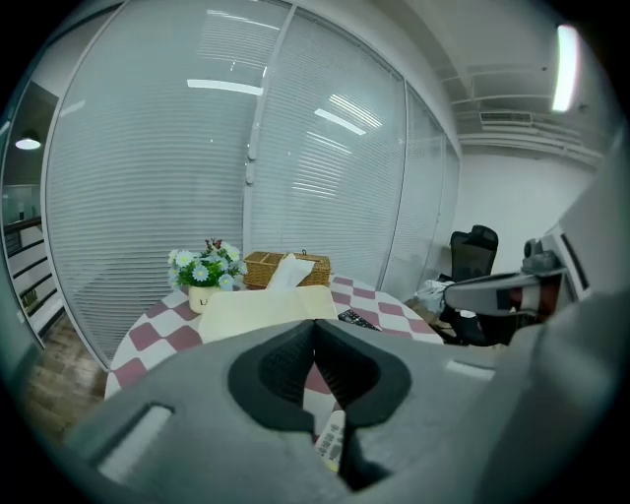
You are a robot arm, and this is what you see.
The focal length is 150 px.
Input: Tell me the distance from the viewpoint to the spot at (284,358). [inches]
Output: Estimated at 2.6 inches.
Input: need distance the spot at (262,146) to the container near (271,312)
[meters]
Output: I get 0.620 meters.
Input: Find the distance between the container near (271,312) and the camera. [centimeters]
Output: Looks like 23.6 centimeters.
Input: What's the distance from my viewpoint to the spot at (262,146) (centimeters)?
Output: Roughly 51.9 centimeters from the viewpoint.
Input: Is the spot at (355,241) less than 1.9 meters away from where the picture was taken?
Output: yes
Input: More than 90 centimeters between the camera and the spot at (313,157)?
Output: no
